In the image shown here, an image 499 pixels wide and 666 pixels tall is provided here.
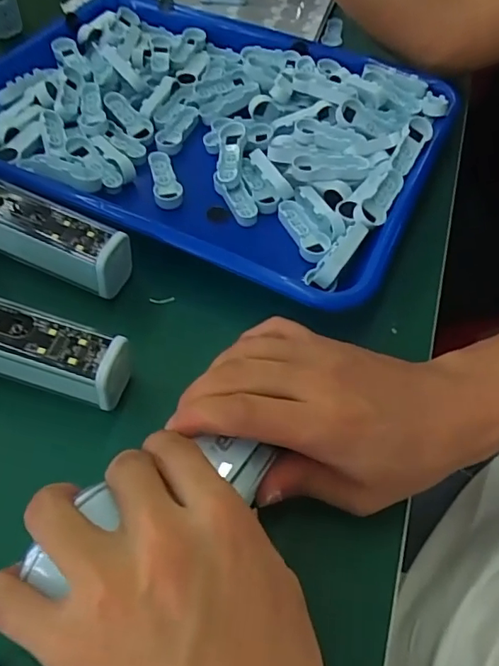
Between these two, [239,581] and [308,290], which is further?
[308,290]

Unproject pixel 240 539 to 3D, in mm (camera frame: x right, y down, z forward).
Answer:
(-3, 65, 170)

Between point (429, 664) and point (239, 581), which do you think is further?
point (429, 664)

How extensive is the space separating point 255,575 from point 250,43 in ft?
1.349

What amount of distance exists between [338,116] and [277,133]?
4.4cm

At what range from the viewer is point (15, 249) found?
31.4cm

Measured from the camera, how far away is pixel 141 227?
31.6 centimetres

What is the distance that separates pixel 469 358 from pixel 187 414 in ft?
0.458

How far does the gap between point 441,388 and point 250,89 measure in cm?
27.9

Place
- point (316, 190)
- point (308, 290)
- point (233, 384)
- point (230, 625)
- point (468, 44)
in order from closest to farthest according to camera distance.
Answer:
1. point (230, 625)
2. point (233, 384)
3. point (308, 290)
4. point (316, 190)
5. point (468, 44)

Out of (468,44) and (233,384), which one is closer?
(233,384)

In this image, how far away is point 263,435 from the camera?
224 mm

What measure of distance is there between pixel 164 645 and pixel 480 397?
0.170 meters

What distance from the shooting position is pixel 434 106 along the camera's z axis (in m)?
0.393

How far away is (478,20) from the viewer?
430 millimetres

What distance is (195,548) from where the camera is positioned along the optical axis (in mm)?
165

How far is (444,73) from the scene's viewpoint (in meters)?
0.437

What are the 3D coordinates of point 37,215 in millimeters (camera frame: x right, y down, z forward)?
(-120, -67, 307)

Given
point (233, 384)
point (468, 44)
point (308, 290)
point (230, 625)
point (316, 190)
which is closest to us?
point (230, 625)

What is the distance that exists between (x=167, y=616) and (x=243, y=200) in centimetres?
26.7

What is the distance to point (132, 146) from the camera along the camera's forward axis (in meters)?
0.382

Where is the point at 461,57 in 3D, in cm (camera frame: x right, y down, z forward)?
(17.6, -22.8, 44.7)

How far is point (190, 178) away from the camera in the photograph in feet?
1.235
